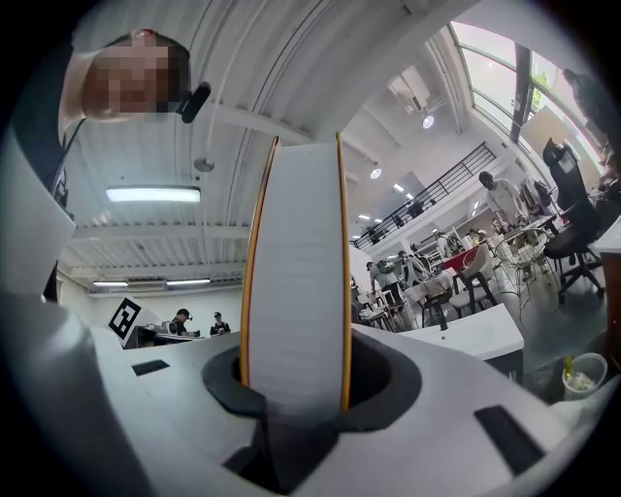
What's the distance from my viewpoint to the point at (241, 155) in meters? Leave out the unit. 1.58
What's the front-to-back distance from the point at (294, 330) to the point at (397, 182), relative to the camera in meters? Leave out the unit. 5.43
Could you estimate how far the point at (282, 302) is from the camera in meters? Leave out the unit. 0.07
